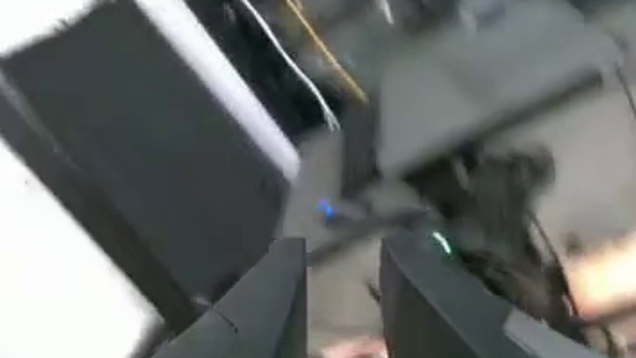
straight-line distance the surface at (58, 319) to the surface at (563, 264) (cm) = 306.5
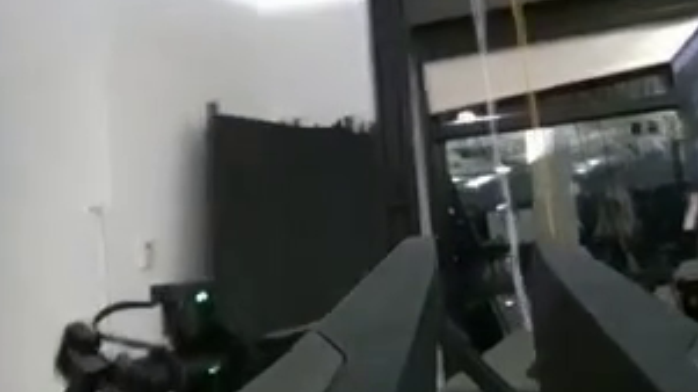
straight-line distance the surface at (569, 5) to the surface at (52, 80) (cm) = 240.4
